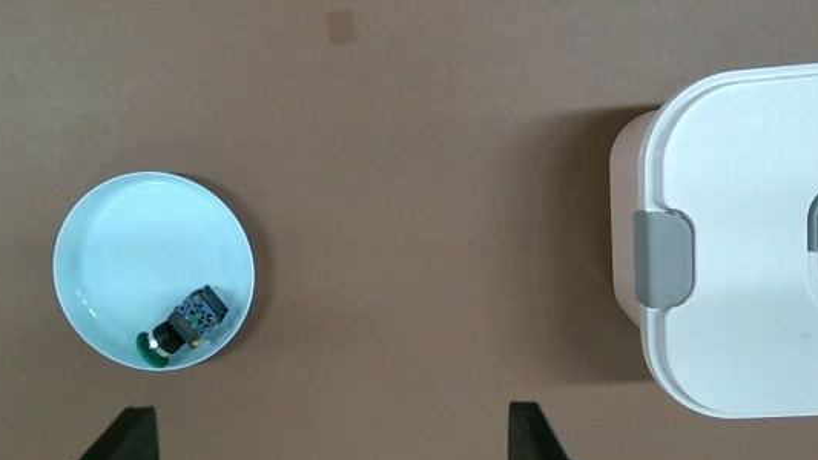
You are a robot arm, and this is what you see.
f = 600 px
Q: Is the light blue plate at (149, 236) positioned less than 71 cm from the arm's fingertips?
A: Yes
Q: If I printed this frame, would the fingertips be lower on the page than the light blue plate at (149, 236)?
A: Yes
